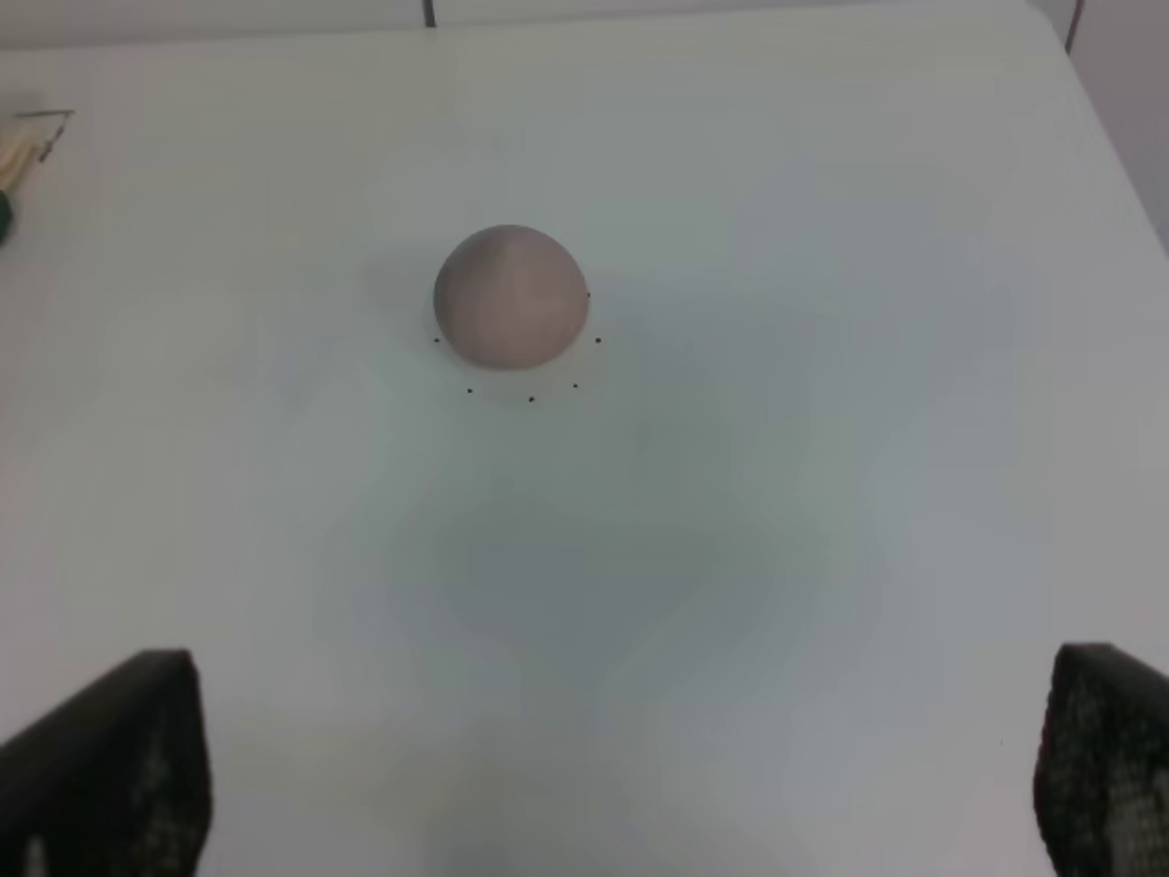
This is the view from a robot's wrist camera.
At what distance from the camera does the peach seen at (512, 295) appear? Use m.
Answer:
It's roughly 0.466 meters from the lens.
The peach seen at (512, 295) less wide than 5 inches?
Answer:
yep
